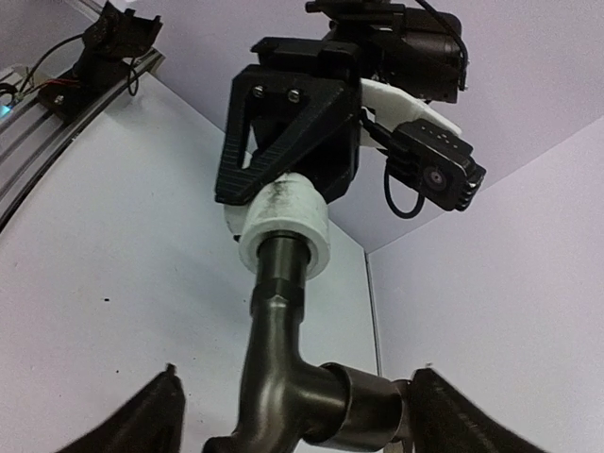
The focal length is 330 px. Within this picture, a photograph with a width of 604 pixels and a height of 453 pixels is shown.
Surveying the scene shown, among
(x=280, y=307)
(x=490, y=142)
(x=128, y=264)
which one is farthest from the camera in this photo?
(x=490, y=142)

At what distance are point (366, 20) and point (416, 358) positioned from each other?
0.668 metres

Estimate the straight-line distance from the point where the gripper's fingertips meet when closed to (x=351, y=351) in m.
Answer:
0.574

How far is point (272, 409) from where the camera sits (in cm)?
7.9

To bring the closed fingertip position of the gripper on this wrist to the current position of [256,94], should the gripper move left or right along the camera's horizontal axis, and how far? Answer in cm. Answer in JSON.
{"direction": "left", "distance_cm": 2.3}

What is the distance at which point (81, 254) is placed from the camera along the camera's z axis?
0.314m

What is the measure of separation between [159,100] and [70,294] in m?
0.405

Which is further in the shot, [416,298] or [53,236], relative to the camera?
[416,298]

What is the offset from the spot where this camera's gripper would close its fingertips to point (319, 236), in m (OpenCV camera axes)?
(0.007, -0.048, 0.032)

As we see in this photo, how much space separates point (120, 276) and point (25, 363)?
0.154 m

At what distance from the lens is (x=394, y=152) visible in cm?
17.3

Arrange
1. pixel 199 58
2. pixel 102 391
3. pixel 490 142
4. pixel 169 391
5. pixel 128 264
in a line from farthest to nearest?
1. pixel 490 142
2. pixel 199 58
3. pixel 128 264
4. pixel 102 391
5. pixel 169 391

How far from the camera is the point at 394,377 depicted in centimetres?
66.2

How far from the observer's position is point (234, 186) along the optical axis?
0.467 feet

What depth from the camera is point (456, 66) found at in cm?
20.2

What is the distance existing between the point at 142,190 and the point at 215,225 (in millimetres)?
132

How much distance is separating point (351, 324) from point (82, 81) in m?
0.675

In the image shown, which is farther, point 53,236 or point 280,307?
point 53,236

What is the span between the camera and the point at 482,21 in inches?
18.61

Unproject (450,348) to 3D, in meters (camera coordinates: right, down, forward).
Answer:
(0.333, 0.260, 0.610)

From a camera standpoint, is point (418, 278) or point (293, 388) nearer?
point (293, 388)

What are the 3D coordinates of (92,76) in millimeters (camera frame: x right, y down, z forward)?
(-299, -222, 381)

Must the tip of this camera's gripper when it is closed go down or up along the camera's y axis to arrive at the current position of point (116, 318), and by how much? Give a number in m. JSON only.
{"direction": "down", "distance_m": 0.050}

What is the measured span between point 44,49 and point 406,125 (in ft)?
1.814

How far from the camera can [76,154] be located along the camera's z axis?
36.1cm

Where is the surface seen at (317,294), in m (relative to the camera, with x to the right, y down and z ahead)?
(0.044, 0.133, 0.629)

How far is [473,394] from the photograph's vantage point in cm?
51.6
